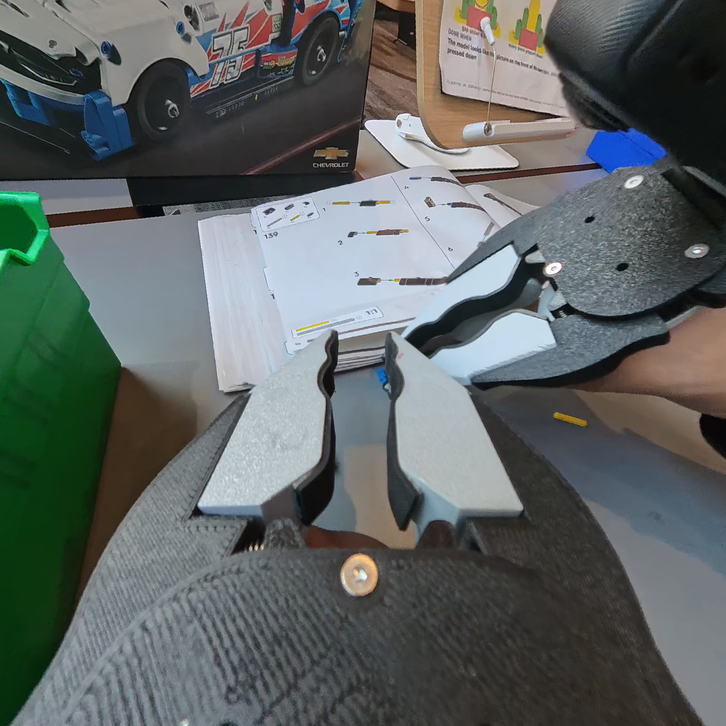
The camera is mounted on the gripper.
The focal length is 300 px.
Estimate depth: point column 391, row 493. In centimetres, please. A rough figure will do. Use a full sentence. Measured from the camera, point column 391, row 493 is 8 cm away.
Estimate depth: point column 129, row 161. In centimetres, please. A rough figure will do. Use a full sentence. Measured from the camera, point column 129, row 161 is 30 cm away.
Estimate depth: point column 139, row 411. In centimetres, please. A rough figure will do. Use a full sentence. Measured from the camera, point column 139, row 411 is 18 cm away.
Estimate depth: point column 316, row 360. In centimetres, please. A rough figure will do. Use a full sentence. Measured from the camera, point column 316, row 360 is 11 cm away.
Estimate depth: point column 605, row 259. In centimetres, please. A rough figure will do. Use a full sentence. Measured from the camera, point column 605, row 259 is 12 cm away.
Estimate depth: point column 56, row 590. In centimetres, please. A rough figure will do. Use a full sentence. Measured from the camera, point column 56, row 590 is 12 cm away.
